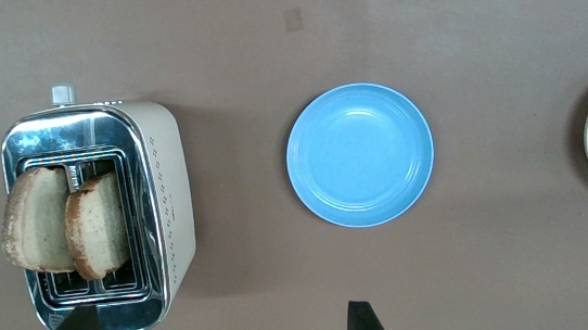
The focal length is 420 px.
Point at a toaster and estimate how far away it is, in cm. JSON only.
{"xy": [127, 138], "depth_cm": 41.9}
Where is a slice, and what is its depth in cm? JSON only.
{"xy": [36, 245], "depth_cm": 39.7}
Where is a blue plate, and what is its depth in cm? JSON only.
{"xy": [359, 159], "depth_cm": 58.6}
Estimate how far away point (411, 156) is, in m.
0.58
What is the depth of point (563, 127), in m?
0.58
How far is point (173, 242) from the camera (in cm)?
47.7
